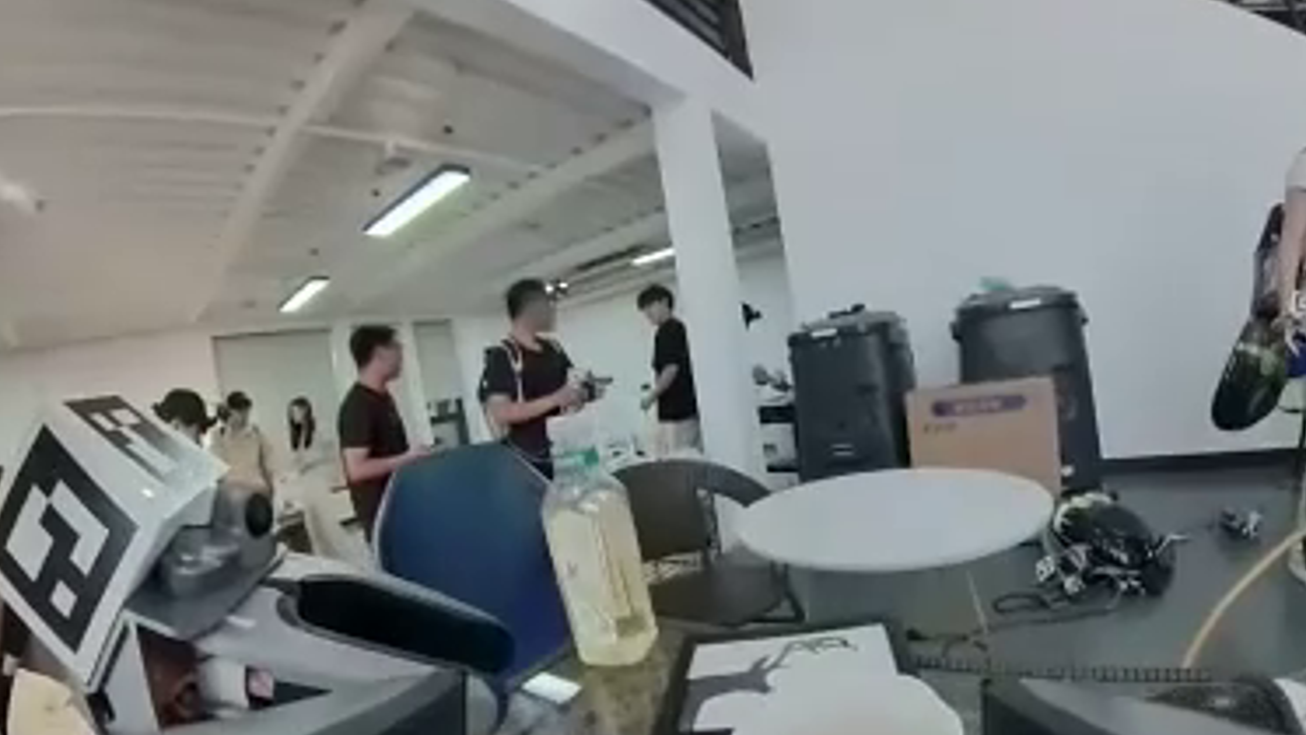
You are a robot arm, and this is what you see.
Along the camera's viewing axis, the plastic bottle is 47 cm out.
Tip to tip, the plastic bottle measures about 23 cm.
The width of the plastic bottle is 8 cm.
